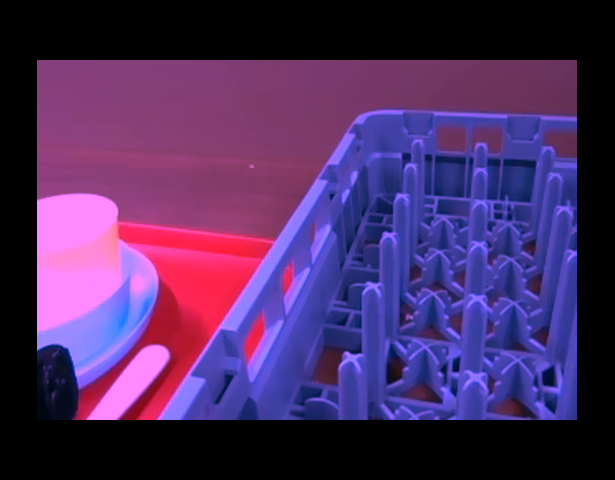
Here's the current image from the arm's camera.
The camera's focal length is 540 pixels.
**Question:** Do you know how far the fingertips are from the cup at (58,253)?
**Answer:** ~11.6 in.

